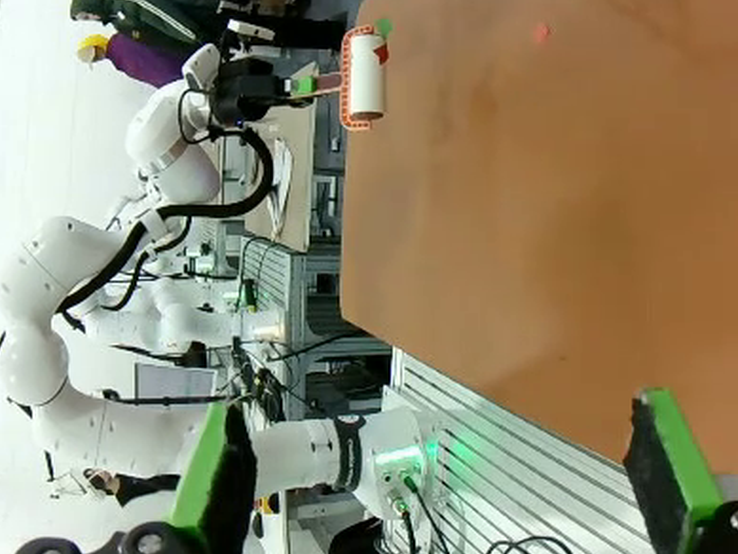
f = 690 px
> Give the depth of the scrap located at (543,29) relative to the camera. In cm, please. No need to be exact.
Around 67 centimetres.
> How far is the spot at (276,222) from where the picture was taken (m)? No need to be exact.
The depth is 2.37 metres.
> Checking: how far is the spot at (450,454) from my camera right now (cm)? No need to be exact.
107 centimetres.
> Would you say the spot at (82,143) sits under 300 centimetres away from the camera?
no
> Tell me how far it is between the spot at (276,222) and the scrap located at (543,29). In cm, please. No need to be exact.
Close to 177 centimetres.
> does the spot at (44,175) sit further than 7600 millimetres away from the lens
no
